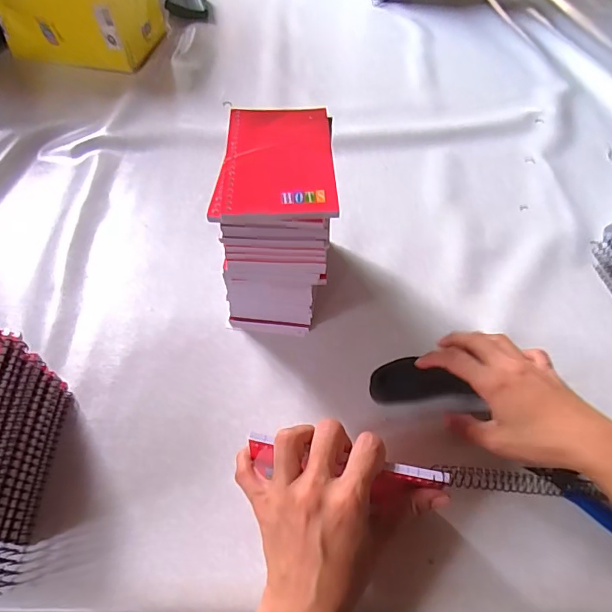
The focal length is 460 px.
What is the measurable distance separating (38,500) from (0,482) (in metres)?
0.049

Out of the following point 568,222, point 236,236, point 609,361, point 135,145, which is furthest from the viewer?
point 135,145

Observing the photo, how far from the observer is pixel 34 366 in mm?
358

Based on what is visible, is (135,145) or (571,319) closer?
(571,319)

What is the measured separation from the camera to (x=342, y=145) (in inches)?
25.00

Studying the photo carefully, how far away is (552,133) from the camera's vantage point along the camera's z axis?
658 millimetres

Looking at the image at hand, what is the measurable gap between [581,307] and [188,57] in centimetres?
71.4

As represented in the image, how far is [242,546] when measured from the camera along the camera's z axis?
1.107 feet

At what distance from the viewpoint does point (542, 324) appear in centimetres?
46.3

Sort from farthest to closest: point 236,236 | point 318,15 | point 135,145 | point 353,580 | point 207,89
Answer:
point 318,15 > point 207,89 > point 135,145 > point 236,236 > point 353,580

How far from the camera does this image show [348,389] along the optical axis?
1.359 feet

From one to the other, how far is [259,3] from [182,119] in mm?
401

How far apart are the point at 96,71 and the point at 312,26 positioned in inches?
15.29

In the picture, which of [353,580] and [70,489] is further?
[70,489]

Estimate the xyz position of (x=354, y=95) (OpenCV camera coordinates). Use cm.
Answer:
(7.5, -33.0, 72.1)

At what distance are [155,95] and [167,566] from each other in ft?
2.130

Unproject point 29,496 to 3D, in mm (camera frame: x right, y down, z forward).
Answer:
(-204, 141, 341)

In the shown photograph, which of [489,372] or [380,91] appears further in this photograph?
[380,91]

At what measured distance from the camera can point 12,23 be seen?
0.709 metres

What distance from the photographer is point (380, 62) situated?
77.4cm

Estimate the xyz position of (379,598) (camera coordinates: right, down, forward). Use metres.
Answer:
(0.050, 0.200, 0.316)

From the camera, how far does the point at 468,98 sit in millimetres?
707
